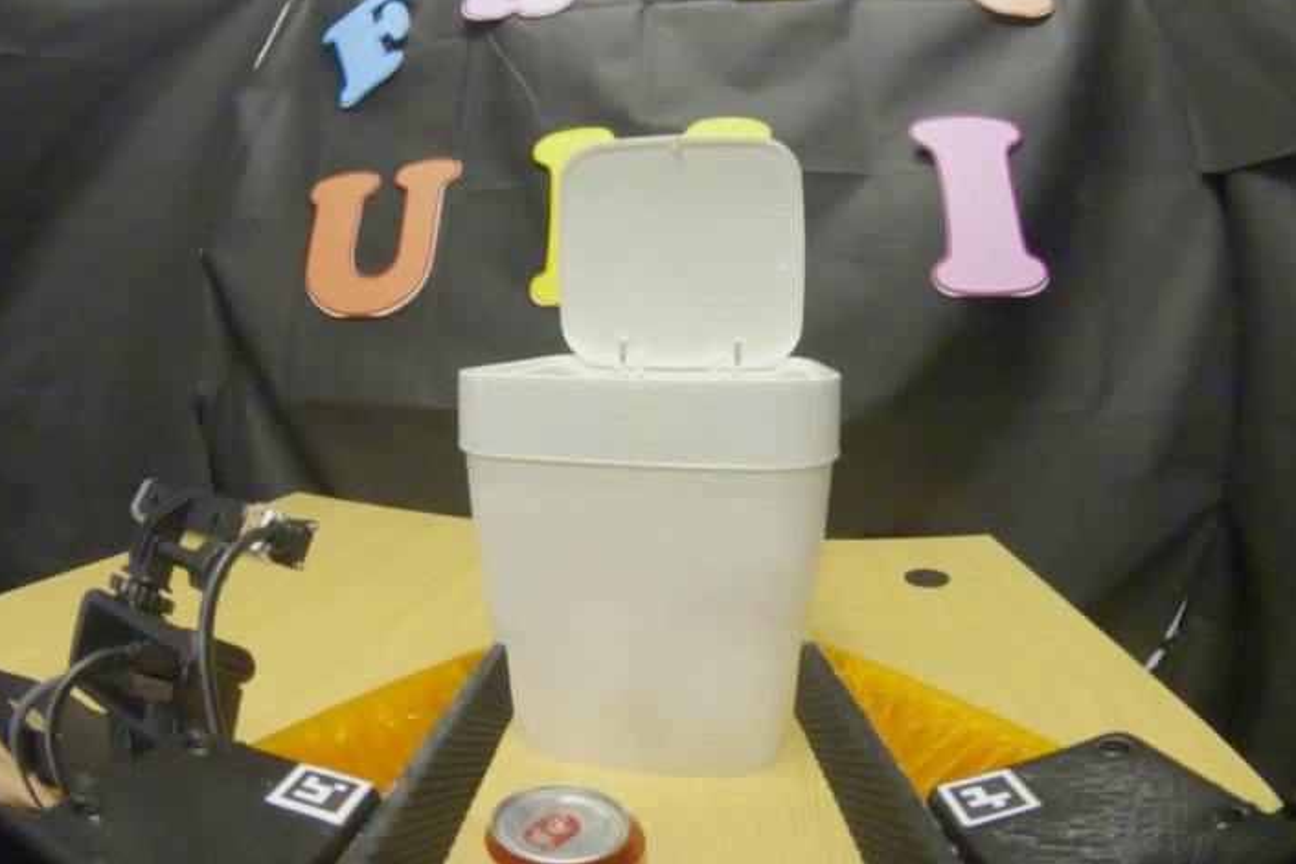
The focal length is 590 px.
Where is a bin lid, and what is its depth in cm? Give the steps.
Position in the image: (679, 203)
Edges: (557, 252), (804, 252)
Apparent size = 804 - 557 = 247 px
True size ≈ 19.0 cm
Depth = focal length × true size / apparent size = 590 × 19.0 / 247 = 45.4 cm
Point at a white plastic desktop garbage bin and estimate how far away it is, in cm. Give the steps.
Position in the image: (653, 438)
Edges: (466, 455), (835, 455)
Apparent size = 835 - 466 = 369 px
True size ≈ 18.4 cm
Depth = focal length × true size / apparent size = 590 × 18.4 / 369 = 29.4 cm
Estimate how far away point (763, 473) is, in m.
0.266
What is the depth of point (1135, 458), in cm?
63.1
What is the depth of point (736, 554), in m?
0.276
